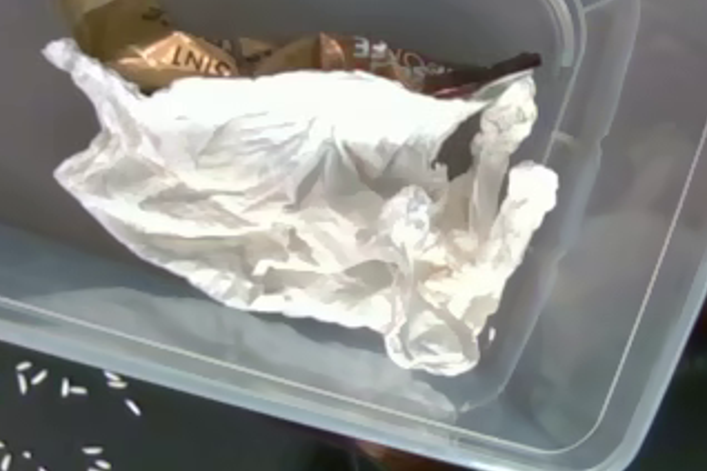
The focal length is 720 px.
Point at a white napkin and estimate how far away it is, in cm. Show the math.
Position in the image: (307, 183)
Edges: (70, 194), (538, 227)
Apparent span = sqrt((538 - 70)**2 + (227 - 194)**2) = 469 px
True span ~ 16.0 cm
Depth = focal length * true span / apparent span = 720 * 16.0 / 469 = 24.6 cm
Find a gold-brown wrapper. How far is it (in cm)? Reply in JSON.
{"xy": [192, 49], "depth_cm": 21.9}
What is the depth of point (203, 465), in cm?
27.2
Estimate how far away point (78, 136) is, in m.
0.25
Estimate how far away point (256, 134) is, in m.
0.24
